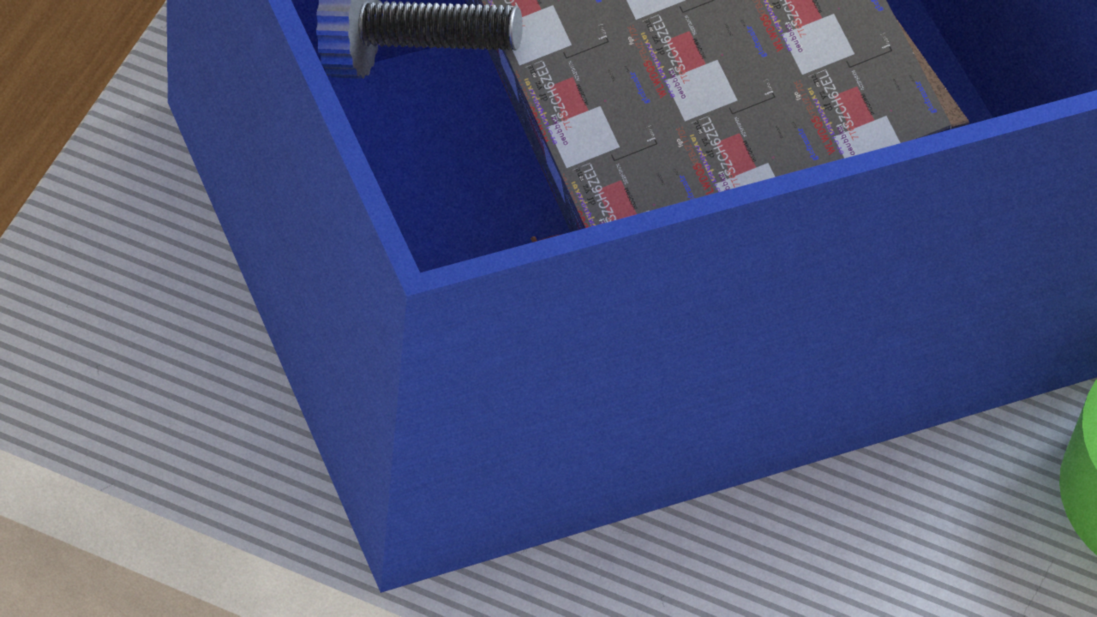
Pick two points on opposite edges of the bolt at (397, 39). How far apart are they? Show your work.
Physical size ≈ 8.7 cm
Endpoints: (318, 39), (520, 39)
Size in the image = 520 - 318 = 202 px
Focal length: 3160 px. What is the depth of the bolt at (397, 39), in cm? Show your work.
Distance from the camera = focal length * physical size / size in the image = 3160 * 8.7 / 202 = 136.1 cm
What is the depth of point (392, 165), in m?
1.545
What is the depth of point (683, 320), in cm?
132.1
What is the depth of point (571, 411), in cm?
134.4
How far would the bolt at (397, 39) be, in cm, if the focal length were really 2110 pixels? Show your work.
Distance from the camera = focal length * physical size / size in the image = 2110 * 8.7 / 202 = 90.9 cm
